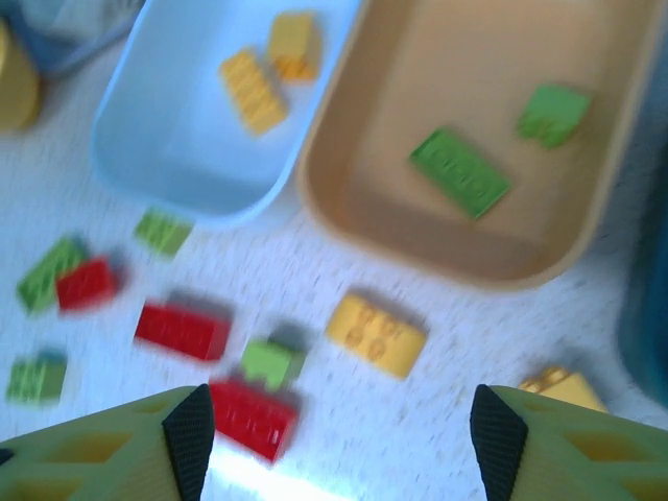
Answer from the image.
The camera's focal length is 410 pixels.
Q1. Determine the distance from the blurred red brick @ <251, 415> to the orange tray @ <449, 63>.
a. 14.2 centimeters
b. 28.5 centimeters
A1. b.

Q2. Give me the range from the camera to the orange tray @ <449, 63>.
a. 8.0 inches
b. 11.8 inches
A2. b.

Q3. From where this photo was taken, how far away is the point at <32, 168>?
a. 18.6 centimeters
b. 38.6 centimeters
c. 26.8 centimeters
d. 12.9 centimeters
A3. b.

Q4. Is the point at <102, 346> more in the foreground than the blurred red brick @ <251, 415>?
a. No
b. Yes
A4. a.

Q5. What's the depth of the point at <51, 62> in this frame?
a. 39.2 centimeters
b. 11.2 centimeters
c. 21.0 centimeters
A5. a.

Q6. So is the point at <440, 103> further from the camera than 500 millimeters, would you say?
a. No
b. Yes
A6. a.

